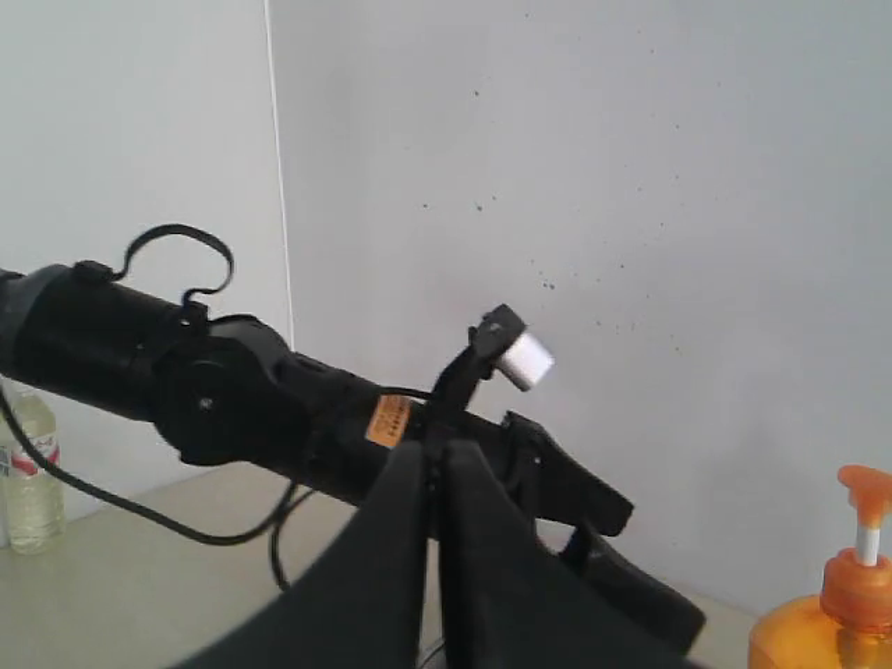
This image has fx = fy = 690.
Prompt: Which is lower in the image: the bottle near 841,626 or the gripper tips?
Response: In the image, the bottle near 841,626 appears lower than the gripper tips.

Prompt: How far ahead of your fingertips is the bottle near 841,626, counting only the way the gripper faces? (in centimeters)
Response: 16.6 centimeters.

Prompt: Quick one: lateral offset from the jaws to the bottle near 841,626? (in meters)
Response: About 0.202 meters to the right, I think.

